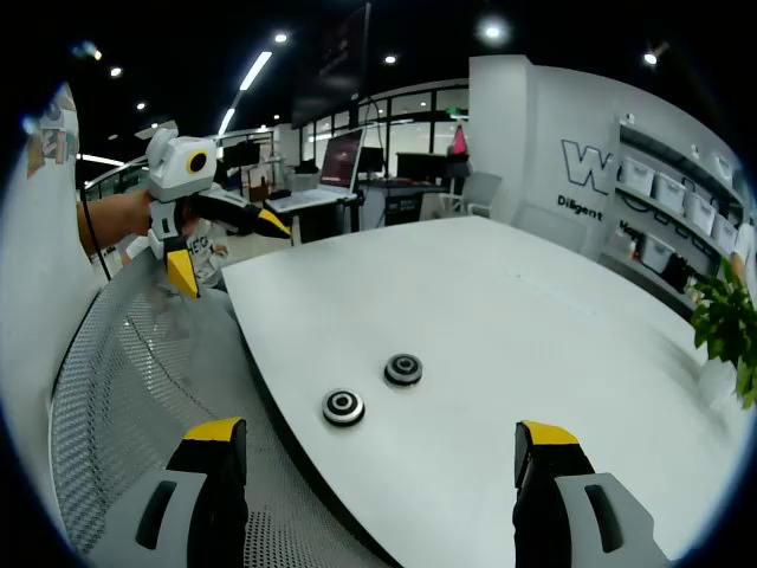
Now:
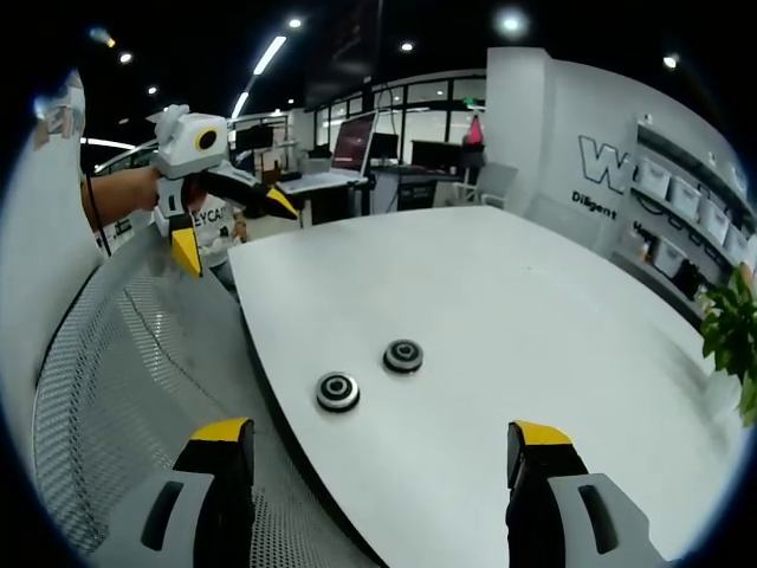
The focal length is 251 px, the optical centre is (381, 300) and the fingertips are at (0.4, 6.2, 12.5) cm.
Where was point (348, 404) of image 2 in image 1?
[354, 419]
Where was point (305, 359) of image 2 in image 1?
[306, 376]
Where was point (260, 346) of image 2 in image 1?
[263, 367]
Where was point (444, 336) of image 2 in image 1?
[441, 348]
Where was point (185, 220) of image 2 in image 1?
[179, 242]
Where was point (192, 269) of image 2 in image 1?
[189, 290]
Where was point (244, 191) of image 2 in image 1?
[235, 212]
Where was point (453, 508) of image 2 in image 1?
[460, 513]
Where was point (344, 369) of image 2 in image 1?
[348, 385]
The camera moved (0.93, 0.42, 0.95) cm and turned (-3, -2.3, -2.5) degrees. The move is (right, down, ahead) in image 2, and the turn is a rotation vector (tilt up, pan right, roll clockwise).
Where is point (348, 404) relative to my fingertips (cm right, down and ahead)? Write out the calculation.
Match in image 1: (354, 419)
Lens distortion: small
Corrected for the turn = (354, 419) rotated by (3, 2.3, 2.5) degrees = (360, 402)
Disparity in x = 360 - 348 = 12 px
Pixels from centre = 360 - 381 = -21 px
Depth = (focal length * move right - pixels from centre * move ahead) / disparity = (251 * 0.93 - (-21) * 0.95) / 12 = (233.43 - (-19.95)) / 12 = 253.38 / 12 = 21.1 cm
Right of the camera: about -3.0 cm
Down from the camera: about 9.4 cm
From the fingertips = (right, down, depth) - fingertips = (-3.0, 9.4, 21.1) - (0.4, 6.2, 12.5) = (-3.4, 3.2, 8.6) cm
Would the fingertips close on that exact spot? no
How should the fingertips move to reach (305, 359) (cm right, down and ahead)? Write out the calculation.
Match in image 1: (306, 376)
Lens distortion: too large to triangulate
Depth by eye: about 28.0 cm
Right of the camera: about -8.9 cm
Down from the camera: about 6.8 cm
From the fingertips = (right, down, depth) - fingertips = (-8.9, 6.8, 28.0) - (0.4, 6.2, 12.5) = (-9.3, 0.6, 15.5) cm
Would the fingertips close on that exact spot? no
